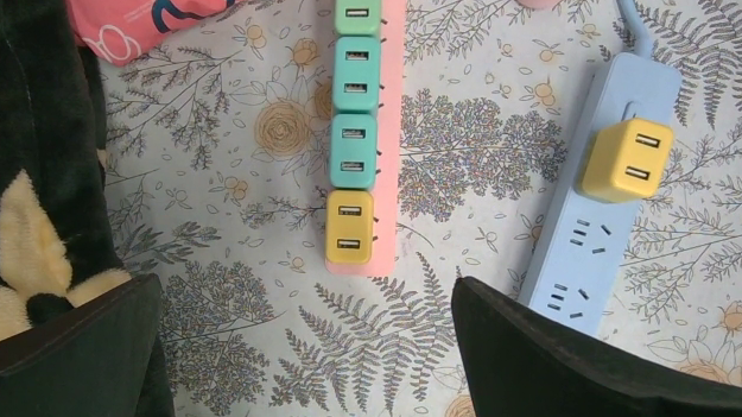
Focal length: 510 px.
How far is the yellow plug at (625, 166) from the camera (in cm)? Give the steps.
Physical span: about 4.7 cm
Edge pixels: (614, 203), (640, 117)
Span in the image = sqrt((640 - 614)^2 + (203 - 117)^2) = 90 px
Distance from the camera = focal length * physical span / span in the image = 510 * 4.7 / 90 = 26.6 cm
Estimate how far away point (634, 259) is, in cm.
33.5
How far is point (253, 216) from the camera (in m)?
0.35
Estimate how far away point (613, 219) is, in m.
0.31
